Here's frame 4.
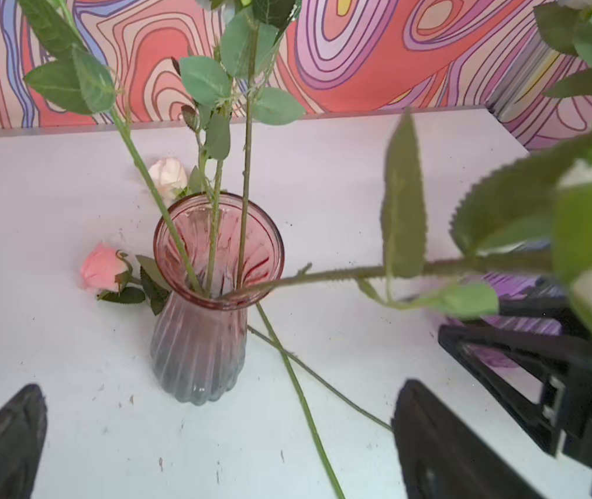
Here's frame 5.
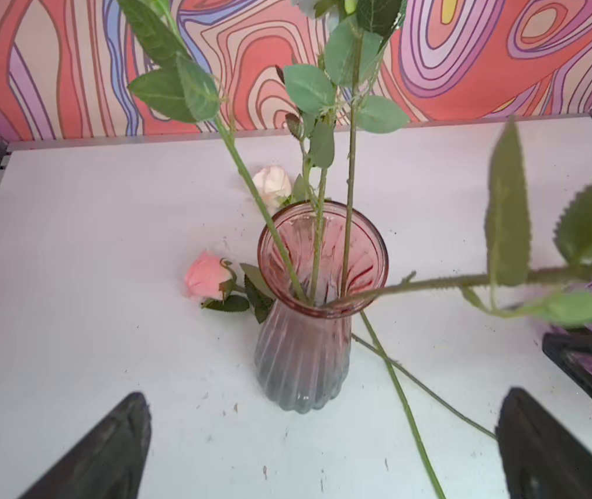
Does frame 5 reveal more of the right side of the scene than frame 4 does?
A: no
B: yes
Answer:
A: no
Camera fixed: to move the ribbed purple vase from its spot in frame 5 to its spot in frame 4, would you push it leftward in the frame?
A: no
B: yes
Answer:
B: yes
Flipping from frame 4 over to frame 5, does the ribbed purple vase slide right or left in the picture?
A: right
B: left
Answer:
A: right
